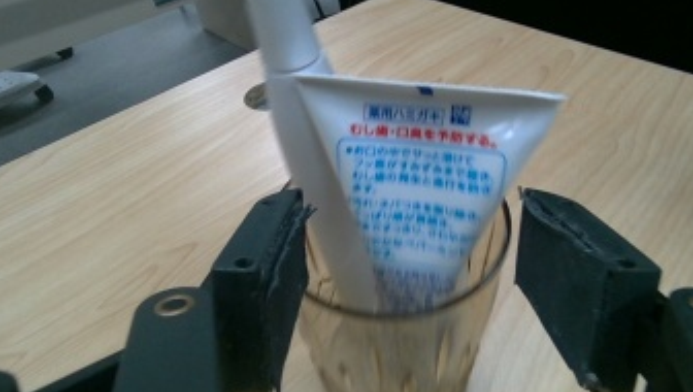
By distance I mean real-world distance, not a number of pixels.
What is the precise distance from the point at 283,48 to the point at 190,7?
2.213 m

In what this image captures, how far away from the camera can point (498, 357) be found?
208 millimetres

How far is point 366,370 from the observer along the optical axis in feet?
0.533

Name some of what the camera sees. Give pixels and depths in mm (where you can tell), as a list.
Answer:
- glass cup [403, 347]
- white toothbrush [283, 64]: 135 mm
- white toothpaste tube [423, 188]: 128 mm

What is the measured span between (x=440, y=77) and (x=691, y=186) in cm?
20.7

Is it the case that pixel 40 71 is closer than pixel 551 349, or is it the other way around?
pixel 551 349

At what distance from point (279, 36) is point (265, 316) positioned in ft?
0.294

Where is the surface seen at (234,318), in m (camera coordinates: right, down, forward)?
(-0.018, 0.020, 0.073)

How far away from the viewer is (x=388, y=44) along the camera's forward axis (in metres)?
0.447

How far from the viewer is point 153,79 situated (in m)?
1.623

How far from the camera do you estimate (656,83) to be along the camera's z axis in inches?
14.02

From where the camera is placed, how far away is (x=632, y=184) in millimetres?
279

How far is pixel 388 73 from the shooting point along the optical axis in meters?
0.405

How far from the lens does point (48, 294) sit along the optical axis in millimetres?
263

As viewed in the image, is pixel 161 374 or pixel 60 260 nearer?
pixel 161 374

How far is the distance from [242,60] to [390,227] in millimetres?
364

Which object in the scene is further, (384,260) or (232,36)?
(232,36)

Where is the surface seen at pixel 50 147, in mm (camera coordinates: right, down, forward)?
(-238, -39, 369)
